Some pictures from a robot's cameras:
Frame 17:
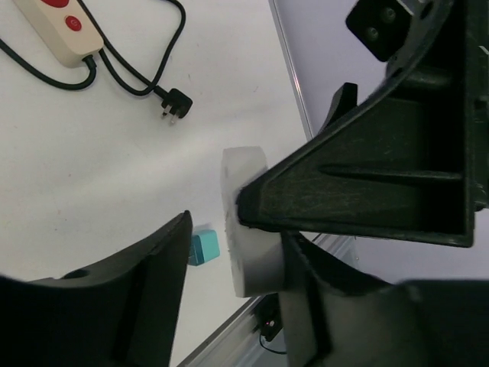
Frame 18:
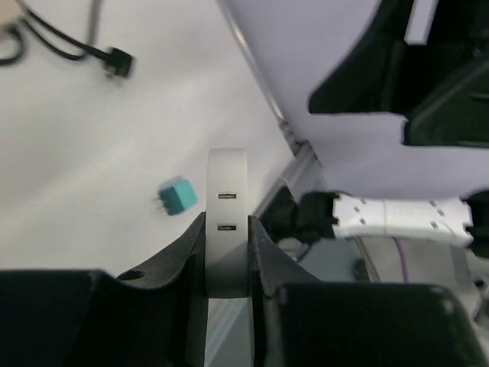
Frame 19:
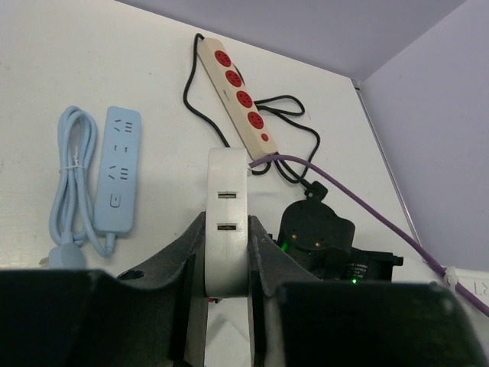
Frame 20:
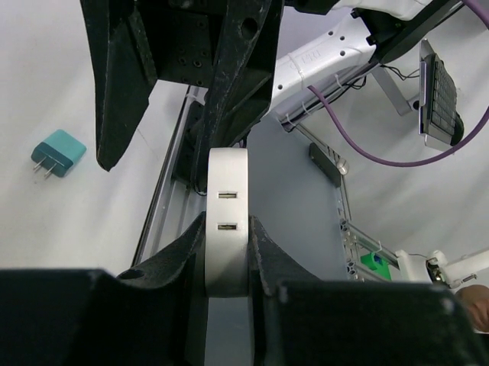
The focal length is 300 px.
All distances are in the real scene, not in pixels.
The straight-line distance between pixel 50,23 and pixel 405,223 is 1.478 m.
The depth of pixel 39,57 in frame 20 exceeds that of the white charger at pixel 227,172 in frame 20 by 0.297 m.
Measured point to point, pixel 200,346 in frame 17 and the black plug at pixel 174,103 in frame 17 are 0.344 m apart.
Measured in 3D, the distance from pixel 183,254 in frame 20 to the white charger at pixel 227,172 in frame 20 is 0.040 m.
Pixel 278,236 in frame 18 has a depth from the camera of 0.594 m.
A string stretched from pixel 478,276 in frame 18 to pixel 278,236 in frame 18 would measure 0.551 m.
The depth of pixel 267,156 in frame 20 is 0.714 m.
